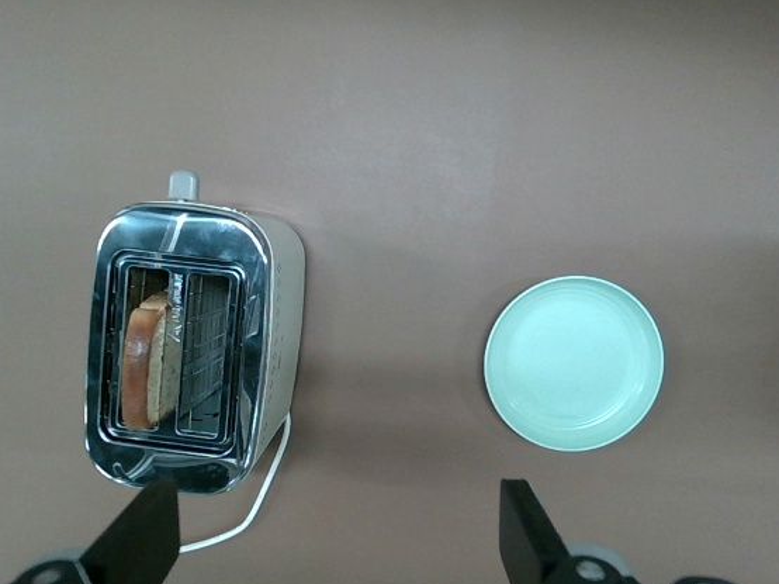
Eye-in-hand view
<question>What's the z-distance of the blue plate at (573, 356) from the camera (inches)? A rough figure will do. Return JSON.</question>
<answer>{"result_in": 24}</answer>
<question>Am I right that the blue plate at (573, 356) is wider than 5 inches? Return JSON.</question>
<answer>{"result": true}</answer>
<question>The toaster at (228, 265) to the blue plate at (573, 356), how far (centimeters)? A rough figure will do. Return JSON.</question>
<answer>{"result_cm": 40}</answer>
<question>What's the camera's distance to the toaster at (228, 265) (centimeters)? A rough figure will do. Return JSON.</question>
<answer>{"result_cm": 45}</answer>
